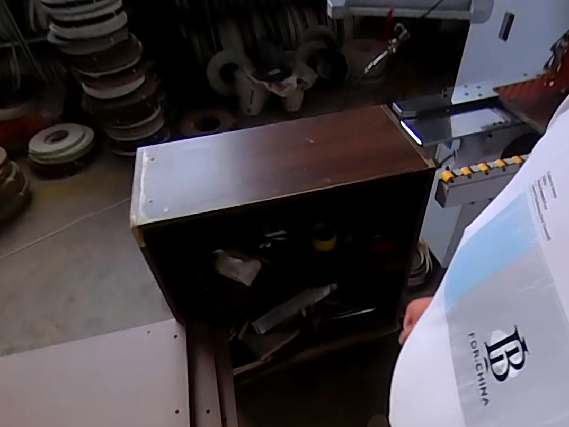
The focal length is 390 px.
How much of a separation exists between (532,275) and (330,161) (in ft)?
2.851

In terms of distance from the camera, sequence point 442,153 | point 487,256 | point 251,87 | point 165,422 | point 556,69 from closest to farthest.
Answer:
point 487,256, point 165,422, point 556,69, point 442,153, point 251,87

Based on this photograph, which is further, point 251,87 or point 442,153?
point 251,87

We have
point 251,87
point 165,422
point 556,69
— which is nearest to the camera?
point 165,422

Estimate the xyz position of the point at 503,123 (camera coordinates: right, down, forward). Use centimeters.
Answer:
(70.0, -28.8, 124.7)

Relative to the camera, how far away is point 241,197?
1035 millimetres

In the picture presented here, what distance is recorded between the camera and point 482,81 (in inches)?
51.99

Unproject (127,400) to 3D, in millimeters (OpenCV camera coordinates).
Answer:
(-418, 499, 1040)

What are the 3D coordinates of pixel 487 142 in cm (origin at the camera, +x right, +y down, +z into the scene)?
(66.5, -23.2, 127.7)

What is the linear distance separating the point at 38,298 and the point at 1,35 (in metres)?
1.498

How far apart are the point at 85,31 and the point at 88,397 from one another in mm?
1491

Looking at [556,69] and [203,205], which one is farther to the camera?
[556,69]

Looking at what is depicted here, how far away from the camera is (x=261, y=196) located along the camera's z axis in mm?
1037

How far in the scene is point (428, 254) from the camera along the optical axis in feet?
6.228

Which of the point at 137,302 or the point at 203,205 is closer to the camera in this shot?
the point at 203,205

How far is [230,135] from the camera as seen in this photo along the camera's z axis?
45.61 inches

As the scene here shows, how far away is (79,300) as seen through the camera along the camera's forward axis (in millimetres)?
1845

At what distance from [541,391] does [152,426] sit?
1023mm

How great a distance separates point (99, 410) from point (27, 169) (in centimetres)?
188.9

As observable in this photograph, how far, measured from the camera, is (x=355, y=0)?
1145 mm

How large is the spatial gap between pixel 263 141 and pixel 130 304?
4.126 ft

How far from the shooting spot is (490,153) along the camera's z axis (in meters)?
1.317

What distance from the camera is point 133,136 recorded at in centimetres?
232.0
